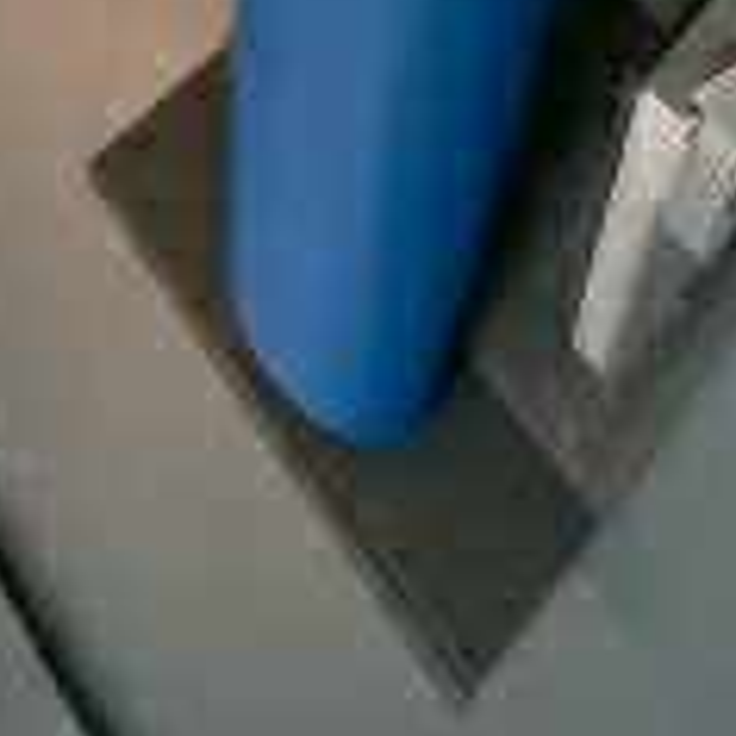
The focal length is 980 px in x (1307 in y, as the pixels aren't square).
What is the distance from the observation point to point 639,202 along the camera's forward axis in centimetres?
11.8

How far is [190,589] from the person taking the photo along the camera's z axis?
0.885ft

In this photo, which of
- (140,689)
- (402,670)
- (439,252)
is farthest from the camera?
(140,689)

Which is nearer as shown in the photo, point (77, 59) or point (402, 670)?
point (402, 670)

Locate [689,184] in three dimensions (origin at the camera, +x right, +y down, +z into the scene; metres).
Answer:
(0.036, -0.016, 0.110)

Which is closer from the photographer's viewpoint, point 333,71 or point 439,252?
point 333,71

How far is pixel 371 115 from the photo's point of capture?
0.13 metres

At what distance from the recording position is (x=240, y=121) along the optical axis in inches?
6.28

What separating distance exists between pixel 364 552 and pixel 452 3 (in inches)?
3.86

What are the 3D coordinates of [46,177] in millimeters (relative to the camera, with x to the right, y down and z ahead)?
(-93, -41, 277)

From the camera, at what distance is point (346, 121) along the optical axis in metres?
0.14

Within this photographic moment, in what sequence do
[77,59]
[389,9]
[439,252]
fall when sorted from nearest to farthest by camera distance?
1. [389,9]
2. [439,252]
3. [77,59]

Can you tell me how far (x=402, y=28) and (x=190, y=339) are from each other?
148 mm

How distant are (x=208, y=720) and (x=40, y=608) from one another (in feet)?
0.22

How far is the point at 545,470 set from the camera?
20.2 cm

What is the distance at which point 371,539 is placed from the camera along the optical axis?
194mm

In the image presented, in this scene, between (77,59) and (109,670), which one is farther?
(109,670)

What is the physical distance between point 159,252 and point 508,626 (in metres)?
0.09

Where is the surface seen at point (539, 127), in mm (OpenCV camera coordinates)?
(34, -36, 193)

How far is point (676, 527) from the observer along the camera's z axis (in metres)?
0.20

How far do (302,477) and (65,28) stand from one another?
13.0 cm

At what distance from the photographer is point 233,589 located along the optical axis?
261 mm
